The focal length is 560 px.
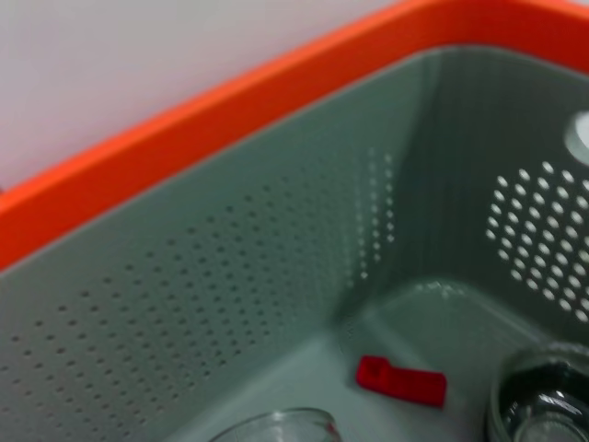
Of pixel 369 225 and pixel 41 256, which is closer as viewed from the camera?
pixel 41 256

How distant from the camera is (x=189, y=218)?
239 millimetres

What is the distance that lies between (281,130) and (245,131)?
0.058ft

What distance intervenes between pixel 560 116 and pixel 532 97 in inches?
0.58

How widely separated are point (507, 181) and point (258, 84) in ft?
0.488

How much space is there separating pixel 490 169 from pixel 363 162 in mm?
69

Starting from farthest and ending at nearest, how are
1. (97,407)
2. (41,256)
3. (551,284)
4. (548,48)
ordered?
(551,284)
(97,407)
(548,48)
(41,256)

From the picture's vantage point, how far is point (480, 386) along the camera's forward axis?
322 millimetres

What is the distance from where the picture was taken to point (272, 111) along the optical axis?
0.232 meters

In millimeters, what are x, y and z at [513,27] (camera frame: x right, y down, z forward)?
(97, -85, 244)

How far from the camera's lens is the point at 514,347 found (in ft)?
1.097

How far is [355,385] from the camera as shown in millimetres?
332

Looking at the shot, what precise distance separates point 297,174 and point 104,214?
0.090 meters

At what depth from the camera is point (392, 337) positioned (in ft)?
1.146

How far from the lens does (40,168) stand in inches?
8.62

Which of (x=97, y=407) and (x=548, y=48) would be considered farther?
(x=97, y=407)

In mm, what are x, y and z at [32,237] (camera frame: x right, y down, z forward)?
(-91, 4, 202)

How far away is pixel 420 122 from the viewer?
28.4cm

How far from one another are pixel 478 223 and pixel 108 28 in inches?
8.78

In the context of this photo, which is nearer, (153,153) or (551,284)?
(153,153)

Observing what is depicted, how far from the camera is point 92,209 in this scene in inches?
8.26

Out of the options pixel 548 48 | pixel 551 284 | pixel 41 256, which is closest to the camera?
pixel 41 256

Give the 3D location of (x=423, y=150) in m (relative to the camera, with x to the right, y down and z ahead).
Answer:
(0.071, -0.039, 0.297)
